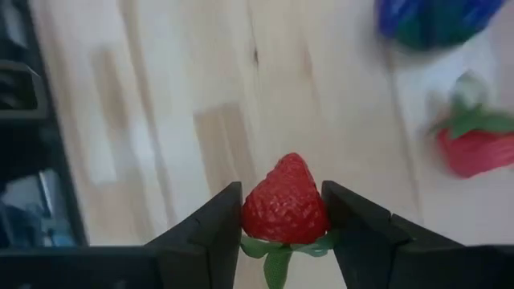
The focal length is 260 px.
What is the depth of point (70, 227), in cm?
24.1
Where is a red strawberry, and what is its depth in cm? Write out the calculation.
Position in the image: (284, 209)
Endpoints: (242, 225), (317, 190)
Span in pixels = √((317 - 242)² + (225 - 190)²) = 83 px
Physical span ≈ 2.9 cm
Distance from the camera = focal length × physical span / span in pixels = 260 × 2.9 / 83 = 9.1 cm
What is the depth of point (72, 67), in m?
0.224
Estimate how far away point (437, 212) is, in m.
0.146
